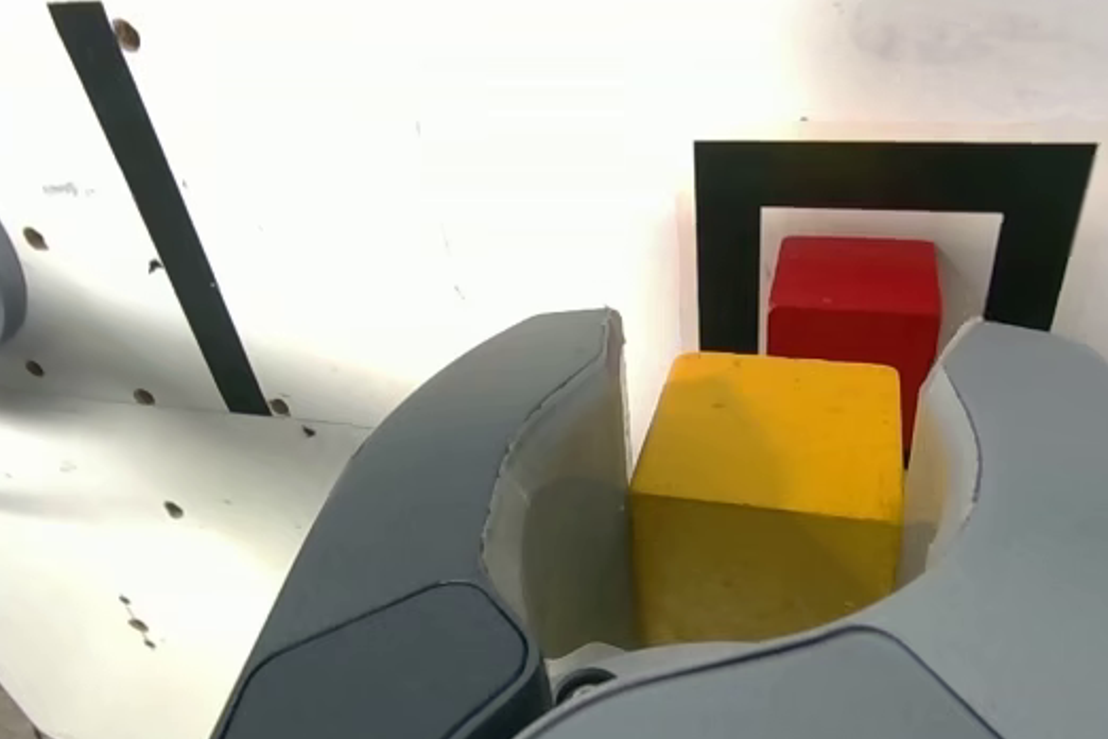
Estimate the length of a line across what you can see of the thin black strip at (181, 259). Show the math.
Physical span ≈ 14.8 cm
Edge pixels: (73, 2), (246, 413)
Apparent span = √((246 - 73)² + (413 - 2)²) = 446 px
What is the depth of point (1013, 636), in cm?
6.1
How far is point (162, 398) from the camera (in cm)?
33.1
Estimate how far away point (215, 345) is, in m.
0.306
